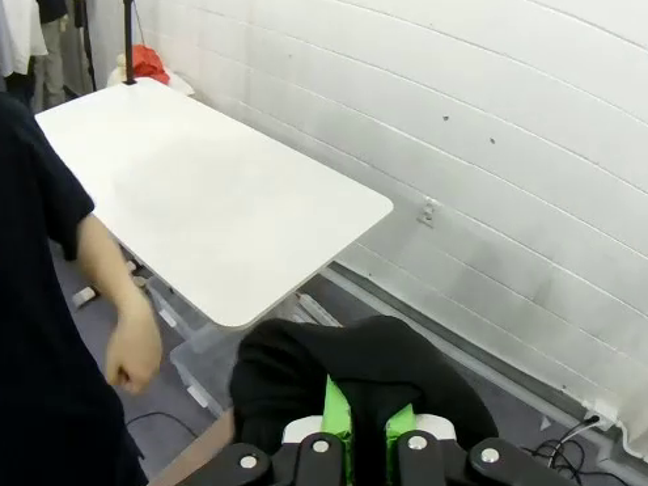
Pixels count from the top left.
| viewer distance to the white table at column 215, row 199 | 1.16 m. |
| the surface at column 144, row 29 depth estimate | 2.38 m. |
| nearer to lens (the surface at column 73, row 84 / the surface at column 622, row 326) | The surface at column 622, row 326. |
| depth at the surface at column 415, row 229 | 1.84 m. |
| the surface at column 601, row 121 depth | 1.18 m. |
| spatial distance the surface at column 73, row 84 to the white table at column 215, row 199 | 2.64 m. |
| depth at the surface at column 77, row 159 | 1.24 m. |
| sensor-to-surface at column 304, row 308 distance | 2.03 m. |
